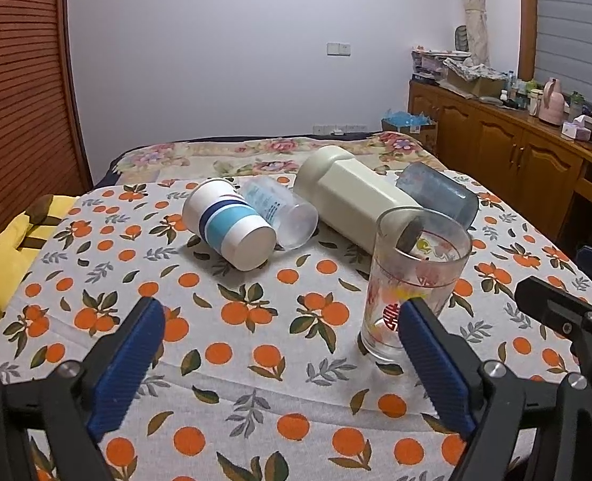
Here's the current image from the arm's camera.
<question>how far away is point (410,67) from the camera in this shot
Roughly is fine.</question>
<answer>211 cm</answer>
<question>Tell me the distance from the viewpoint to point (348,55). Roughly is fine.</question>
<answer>199 cm</answer>
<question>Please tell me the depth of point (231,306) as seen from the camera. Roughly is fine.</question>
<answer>28 cm</answer>
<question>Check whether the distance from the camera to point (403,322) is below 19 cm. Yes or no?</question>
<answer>yes</answer>
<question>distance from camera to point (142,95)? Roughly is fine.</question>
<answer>186 cm</answer>
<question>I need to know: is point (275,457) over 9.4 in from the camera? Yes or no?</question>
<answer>no</answer>
